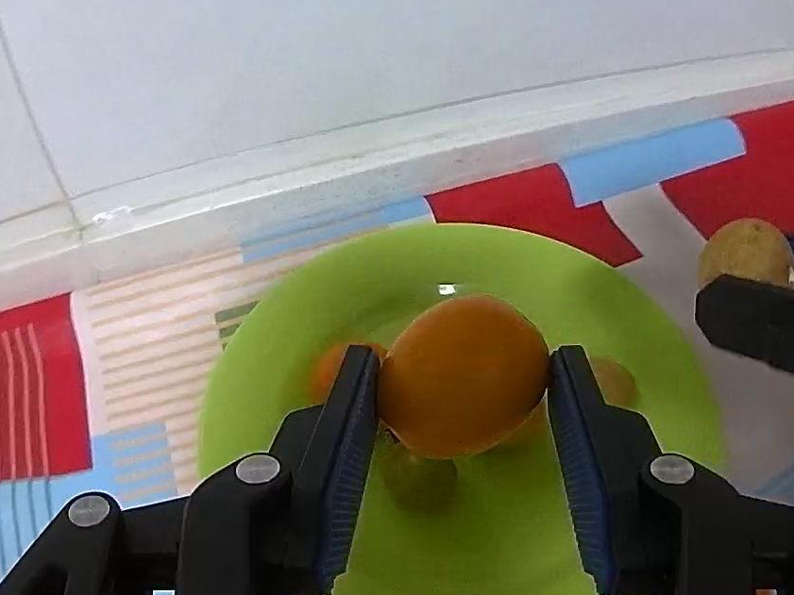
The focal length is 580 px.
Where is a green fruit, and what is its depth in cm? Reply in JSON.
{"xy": [420, 487], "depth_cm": 19.7}
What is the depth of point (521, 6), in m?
0.288
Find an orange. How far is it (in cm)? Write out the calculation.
Pixel: (467, 371)
Endpoints: (400, 439), (522, 317)
Apparent size = √((522 - 400)² + (439 - 317)²) = 173 px
True size ≈ 3.4 cm
Distance from the camera = focal length · true size / apparent size = 580 · 3.4 / 173 = 11.4 cm
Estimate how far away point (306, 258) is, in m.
0.286
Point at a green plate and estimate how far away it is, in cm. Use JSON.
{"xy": [478, 593], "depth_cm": 18.0}
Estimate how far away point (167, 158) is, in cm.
25.8
